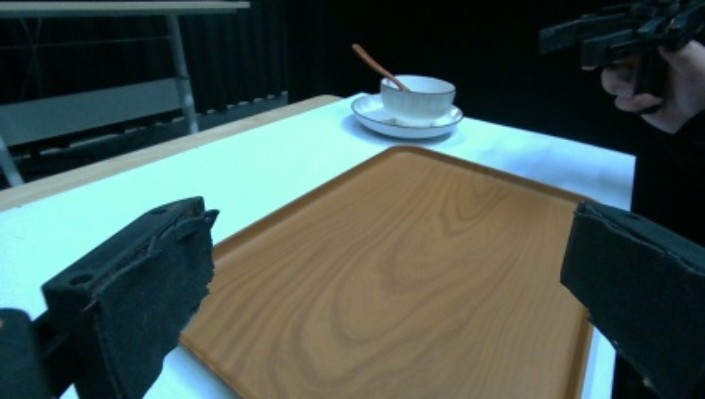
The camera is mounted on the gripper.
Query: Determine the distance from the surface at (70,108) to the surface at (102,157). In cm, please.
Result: 43.1 centimeters.
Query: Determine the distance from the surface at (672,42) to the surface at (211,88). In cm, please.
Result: 240.1 centimeters.
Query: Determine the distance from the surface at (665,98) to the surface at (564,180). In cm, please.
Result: 12.9 centimeters.
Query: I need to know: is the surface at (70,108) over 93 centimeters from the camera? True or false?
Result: True.
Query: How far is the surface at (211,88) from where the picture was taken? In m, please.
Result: 2.316 meters.
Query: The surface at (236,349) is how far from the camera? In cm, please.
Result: 22.6 centimeters.
